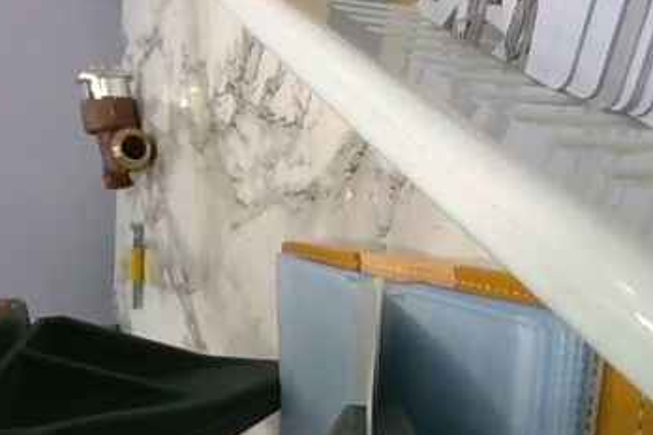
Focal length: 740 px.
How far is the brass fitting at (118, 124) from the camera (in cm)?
49.3
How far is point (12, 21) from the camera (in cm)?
60.3
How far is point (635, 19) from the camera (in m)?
0.098
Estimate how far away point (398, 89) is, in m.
0.098
